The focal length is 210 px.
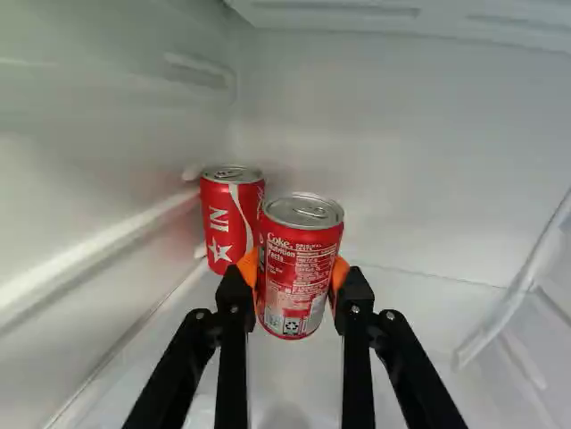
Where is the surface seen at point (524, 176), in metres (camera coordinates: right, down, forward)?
(0.231, -0.049, 0.207)

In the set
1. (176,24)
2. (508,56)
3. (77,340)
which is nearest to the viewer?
(77,340)

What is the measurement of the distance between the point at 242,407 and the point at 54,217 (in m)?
0.124

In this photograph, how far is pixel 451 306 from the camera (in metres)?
0.282

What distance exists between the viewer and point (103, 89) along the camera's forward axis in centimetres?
10.8

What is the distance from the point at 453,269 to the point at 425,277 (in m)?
0.034

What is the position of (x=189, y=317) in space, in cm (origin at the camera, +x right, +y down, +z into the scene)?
(-6.0, 5.3, 11.9)

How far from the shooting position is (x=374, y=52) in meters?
0.190

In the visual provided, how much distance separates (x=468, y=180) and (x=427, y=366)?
206mm

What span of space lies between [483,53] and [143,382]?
1.288 ft

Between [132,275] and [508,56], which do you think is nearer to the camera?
[132,275]

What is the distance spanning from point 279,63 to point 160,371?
10.12 inches

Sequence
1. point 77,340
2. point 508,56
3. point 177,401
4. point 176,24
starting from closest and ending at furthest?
1. point 177,401
2. point 77,340
3. point 176,24
4. point 508,56

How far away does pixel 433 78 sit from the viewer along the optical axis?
18.9 cm

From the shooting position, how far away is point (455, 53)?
7.03 inches

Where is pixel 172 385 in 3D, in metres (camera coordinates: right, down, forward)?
(-0.051, 0.067, 0.087)

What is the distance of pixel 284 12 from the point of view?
6.27 inches

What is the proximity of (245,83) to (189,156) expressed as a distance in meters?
0.106

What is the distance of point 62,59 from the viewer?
88 millimetres

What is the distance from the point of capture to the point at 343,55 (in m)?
0.196

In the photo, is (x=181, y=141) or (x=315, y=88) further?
(x=315, y=88)

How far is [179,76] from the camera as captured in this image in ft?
0.509

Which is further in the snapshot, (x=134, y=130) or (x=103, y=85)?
(x=134, y=130)
